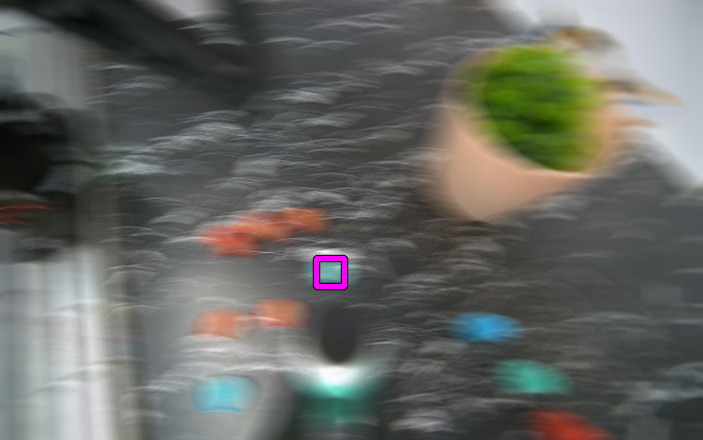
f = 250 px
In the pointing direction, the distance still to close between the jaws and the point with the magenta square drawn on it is 16 cm.
